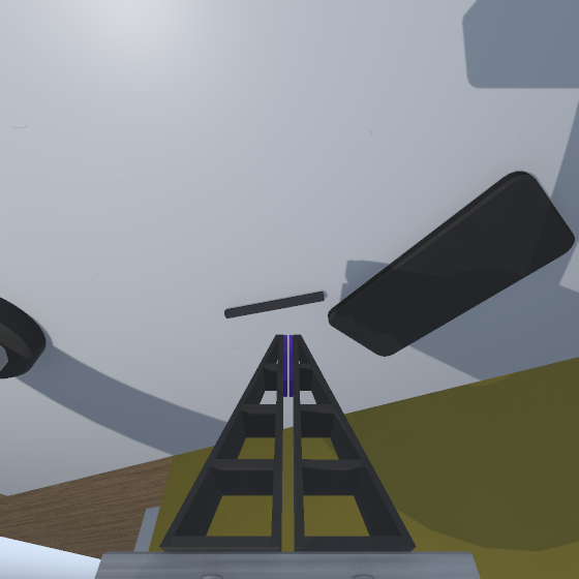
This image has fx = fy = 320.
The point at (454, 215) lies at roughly 185 millimeters from the camera.
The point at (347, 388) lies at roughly 306 millimeters from the camera.
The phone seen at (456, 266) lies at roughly 201 millimeters from the camera.
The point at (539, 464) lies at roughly 494 millimeters from the camera.
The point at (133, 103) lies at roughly 150 millimeters from the camera.
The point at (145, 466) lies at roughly 2122 millimeters from the camera.
